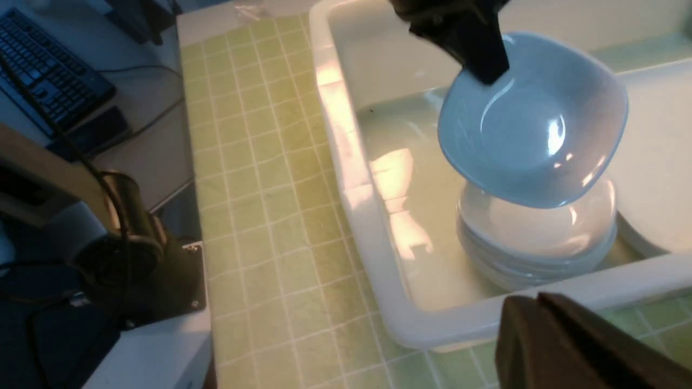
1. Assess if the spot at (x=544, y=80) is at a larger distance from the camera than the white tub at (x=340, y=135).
No.
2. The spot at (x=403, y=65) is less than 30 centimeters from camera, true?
No.
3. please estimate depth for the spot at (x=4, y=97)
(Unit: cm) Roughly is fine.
88 centimeters.
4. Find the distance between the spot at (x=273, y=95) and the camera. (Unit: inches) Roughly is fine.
27 inches.
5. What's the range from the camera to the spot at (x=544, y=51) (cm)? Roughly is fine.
37 centimeters.
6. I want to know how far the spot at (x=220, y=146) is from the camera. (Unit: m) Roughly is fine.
0.65 meters.
